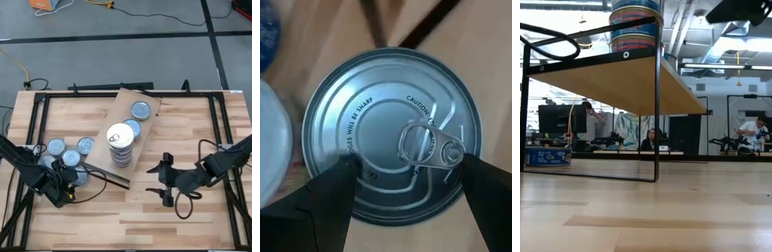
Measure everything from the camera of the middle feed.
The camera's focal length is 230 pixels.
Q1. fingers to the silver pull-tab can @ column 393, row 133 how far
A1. 0.7 inches.

